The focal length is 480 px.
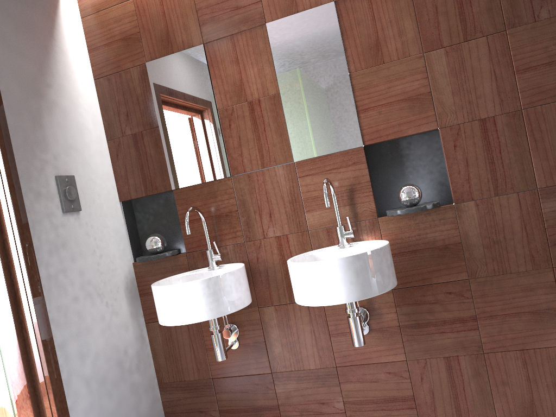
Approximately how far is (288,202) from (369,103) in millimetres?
560

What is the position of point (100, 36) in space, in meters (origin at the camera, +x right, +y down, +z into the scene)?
(-0.89, -0.87, 2.42)

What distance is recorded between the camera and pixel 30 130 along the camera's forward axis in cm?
199

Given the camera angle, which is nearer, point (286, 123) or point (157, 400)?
point (286, 123)

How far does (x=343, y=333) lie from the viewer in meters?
2.17

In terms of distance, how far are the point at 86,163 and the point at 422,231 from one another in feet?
5.14

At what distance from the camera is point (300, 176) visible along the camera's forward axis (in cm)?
218

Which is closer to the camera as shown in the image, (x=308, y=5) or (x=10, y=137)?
(x=10, y=137)

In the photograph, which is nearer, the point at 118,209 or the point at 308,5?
the point at 308,5

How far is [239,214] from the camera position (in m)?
2.28

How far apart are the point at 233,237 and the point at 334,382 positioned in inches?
32.0

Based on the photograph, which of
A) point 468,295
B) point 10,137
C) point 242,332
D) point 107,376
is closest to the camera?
point 10,137

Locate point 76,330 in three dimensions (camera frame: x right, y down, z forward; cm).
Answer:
(-84, 51, 202)

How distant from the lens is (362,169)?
2.09 m

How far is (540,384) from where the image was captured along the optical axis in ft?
6.40

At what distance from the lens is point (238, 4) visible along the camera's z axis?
220 cm

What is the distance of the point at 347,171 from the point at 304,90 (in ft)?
1.33

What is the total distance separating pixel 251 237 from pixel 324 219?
0.36m

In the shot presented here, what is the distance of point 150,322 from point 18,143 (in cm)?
108

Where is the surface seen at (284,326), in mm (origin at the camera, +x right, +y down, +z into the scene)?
(32, 552, 2251)

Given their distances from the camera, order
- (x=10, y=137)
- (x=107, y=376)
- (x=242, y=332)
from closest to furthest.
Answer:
1. (x=10, y=137)
2. (x=107, y=376)
3. (x=242, y=332)

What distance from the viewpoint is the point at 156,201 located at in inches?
99.7

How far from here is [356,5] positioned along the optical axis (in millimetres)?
2052
